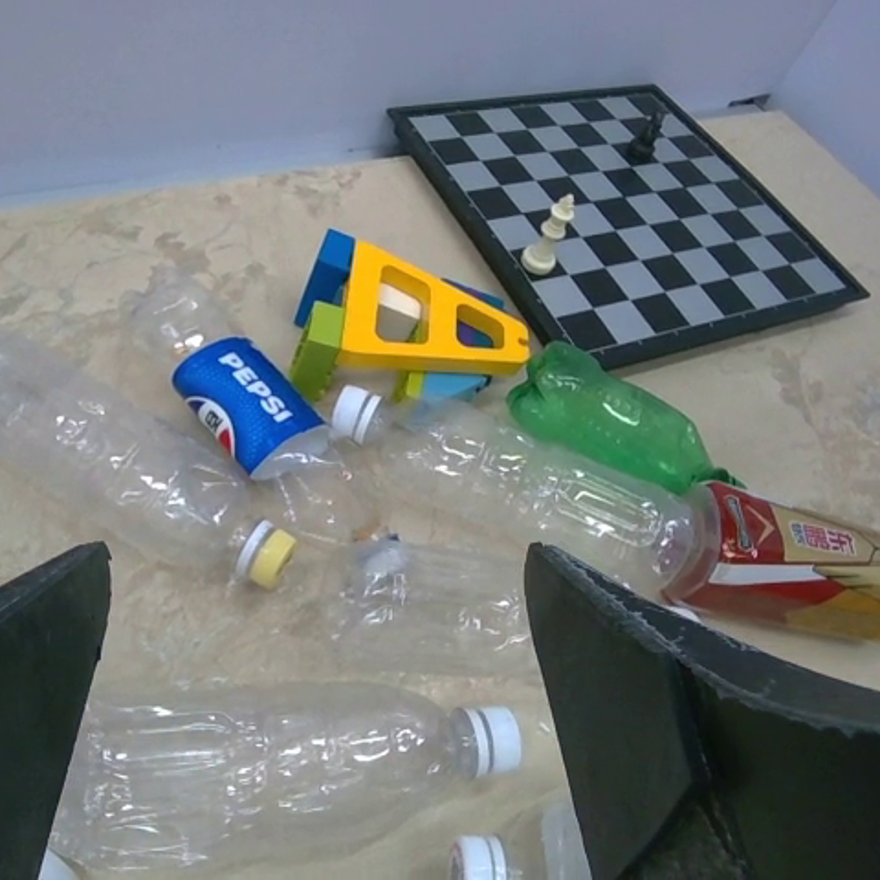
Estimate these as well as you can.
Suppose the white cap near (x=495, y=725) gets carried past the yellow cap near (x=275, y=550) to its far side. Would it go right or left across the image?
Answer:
Left
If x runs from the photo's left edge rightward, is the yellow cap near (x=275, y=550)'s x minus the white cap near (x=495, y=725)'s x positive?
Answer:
No
